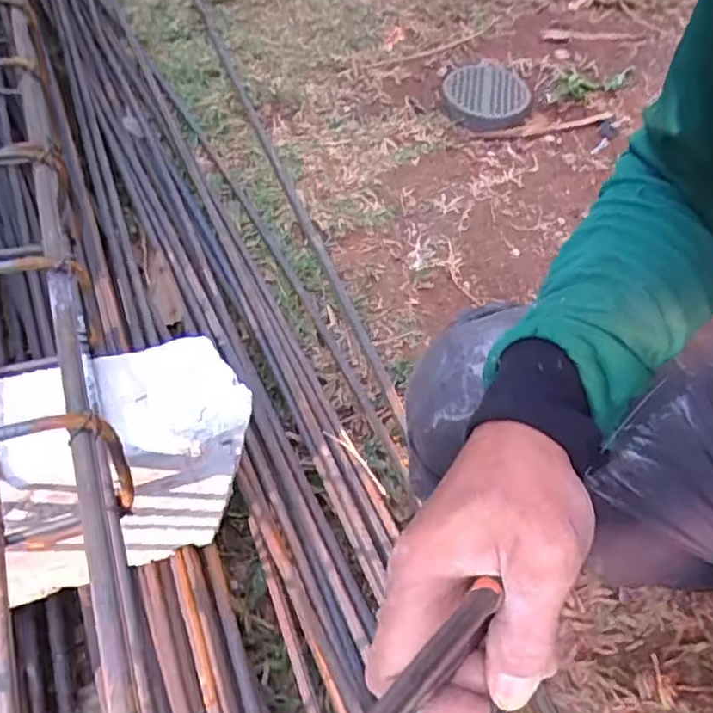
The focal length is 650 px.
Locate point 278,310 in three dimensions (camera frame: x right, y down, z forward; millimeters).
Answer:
(-109, -64, 911)

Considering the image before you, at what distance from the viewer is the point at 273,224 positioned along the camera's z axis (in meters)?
1.037

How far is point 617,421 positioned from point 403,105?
3.433 feet

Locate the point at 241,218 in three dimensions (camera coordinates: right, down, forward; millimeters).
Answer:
(-180, -214, 1025)

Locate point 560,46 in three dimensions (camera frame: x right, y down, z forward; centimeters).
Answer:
(42.6, -64.7, 138.3)

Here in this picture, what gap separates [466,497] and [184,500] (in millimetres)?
360

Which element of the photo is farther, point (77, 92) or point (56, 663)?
point (77, 92)

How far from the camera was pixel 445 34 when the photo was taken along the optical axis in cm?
140.4

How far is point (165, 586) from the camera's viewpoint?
600 mm

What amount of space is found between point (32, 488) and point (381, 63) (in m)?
1.135

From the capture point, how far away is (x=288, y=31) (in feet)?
4.553

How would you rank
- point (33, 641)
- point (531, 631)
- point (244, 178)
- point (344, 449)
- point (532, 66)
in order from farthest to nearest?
point (532, 66)
point (244, 178)
point (344, 449)
point (33, 641)
point (531, 631)

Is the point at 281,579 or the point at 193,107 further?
the point at 193,107

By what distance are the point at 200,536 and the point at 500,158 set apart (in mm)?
868

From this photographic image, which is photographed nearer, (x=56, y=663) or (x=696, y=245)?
(x=696, y=245)

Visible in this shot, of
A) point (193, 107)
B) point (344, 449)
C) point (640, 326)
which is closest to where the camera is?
point (640, 326)

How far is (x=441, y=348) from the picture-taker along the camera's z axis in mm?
412

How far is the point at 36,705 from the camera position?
0.581 m

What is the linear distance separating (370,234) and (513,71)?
574mm

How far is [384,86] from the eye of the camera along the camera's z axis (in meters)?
1.274

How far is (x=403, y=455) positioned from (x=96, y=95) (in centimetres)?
89.7

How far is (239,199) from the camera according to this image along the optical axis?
3.501ft

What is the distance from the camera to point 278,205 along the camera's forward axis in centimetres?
105.2
